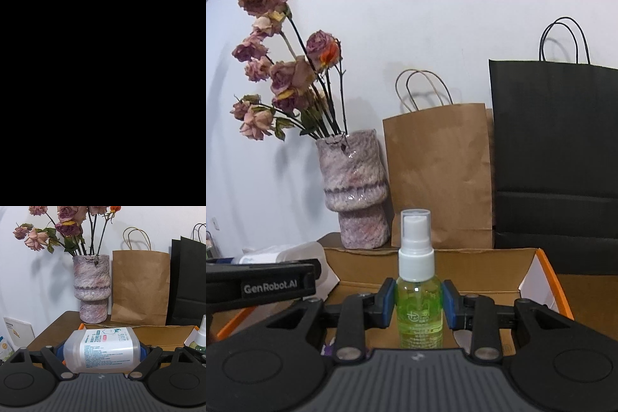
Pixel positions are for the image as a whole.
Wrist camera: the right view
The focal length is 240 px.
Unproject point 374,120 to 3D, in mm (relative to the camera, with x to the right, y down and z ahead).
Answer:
(-83, -191, 496)

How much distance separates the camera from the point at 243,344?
46 mm

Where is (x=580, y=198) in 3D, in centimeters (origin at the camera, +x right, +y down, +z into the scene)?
(24.2, -1.8, 27.8)

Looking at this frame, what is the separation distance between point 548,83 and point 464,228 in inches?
10.92

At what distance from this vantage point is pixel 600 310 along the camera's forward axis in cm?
21.4

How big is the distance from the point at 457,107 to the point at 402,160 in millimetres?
146

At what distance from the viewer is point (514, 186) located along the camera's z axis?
319mm

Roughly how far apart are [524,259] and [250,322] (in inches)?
13.62

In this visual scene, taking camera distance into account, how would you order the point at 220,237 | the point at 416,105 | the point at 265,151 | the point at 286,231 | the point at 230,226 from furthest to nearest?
1. the point at 220,237
2. the point at 230,226
3. the point at 286,231
4. the point at 265,151
5. the point at 416,105

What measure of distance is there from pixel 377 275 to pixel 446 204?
0.169 metres

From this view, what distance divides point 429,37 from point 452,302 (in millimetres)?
485

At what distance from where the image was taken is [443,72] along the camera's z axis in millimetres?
407

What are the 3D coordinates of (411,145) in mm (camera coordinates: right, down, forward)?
(-2, -114, 429)

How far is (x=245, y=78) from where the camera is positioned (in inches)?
25.12

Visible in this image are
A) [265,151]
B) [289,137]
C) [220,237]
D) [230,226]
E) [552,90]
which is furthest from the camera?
[220,237]

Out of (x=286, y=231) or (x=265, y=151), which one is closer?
(x=265, y=151)

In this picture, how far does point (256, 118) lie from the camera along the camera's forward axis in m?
0.358

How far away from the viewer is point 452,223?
1.345ft

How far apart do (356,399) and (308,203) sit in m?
0.699

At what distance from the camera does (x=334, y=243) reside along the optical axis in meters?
0.542

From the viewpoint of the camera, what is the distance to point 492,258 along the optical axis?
0.930ft

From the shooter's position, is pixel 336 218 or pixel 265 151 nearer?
pixel 336 218

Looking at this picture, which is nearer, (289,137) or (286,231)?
(289,137)
